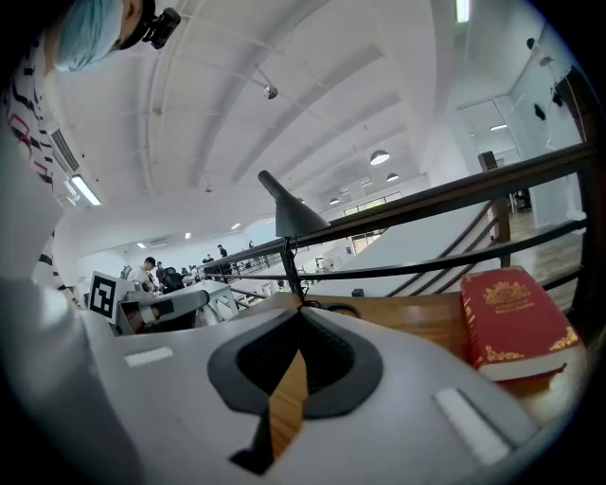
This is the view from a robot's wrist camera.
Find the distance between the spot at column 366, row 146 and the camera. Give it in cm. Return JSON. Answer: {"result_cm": 443.5}
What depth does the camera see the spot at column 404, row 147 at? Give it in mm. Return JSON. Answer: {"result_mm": 4466}
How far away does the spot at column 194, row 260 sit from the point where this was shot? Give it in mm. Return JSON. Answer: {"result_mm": 5757}
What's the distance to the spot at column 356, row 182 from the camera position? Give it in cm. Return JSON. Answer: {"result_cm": 631.9}
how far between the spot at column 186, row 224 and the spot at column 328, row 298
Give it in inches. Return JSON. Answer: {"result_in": 224.1}
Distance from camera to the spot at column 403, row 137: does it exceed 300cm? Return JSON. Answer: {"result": true}
